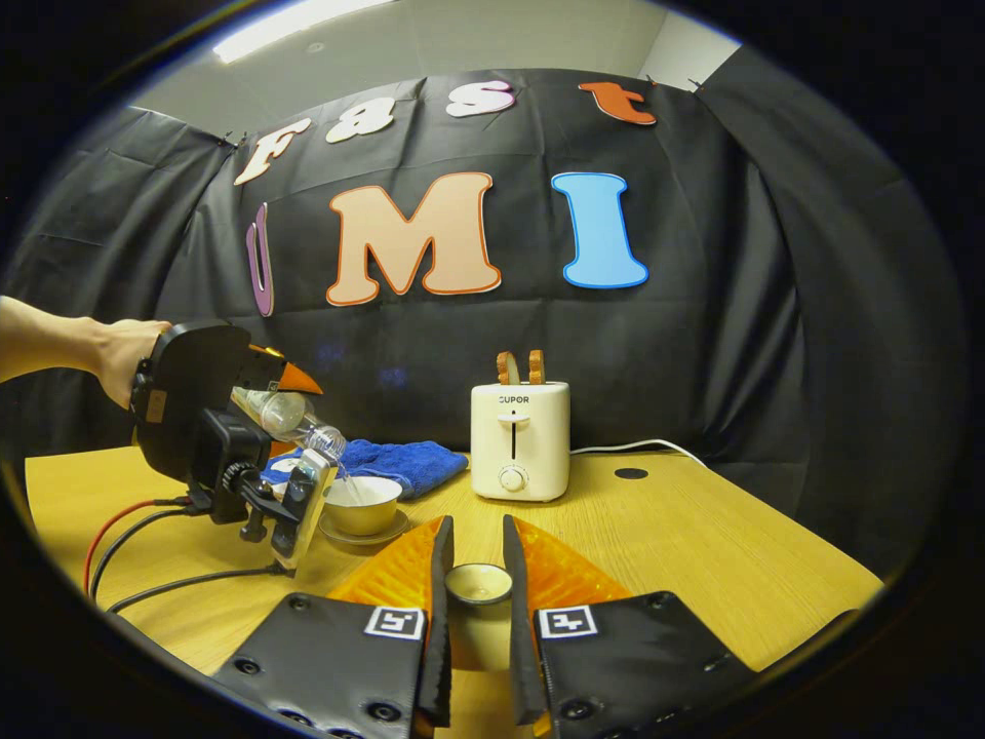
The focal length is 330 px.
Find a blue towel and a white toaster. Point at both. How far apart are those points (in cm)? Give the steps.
Blue towel: at (420, 463), depth ≈ 46.8 cm
White toaster: at (519, 412), depth ≈ 39.7 cm
Gap in the image plane ≈ 17.0 cm
Depth gap = 46.8 - 39.7 = 7.1 cm
Straight-line distance = √(gap in the image plane² + depth gap²) = √(17.0² + 7.1²) = 18.4 cm
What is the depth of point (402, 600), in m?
0.072
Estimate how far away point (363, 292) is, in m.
0.647
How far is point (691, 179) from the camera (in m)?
0.498
